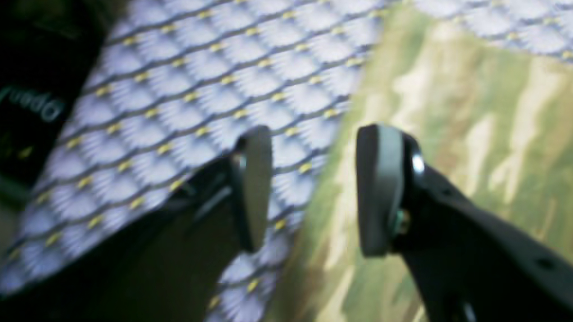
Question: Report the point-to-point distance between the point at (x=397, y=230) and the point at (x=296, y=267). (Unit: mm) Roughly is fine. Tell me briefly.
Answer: Around 120 mm.

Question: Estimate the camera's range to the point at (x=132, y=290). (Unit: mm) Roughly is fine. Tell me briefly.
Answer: Approximately 58 mm.

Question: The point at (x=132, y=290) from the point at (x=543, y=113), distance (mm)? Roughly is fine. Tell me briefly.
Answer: roughly 250 mm

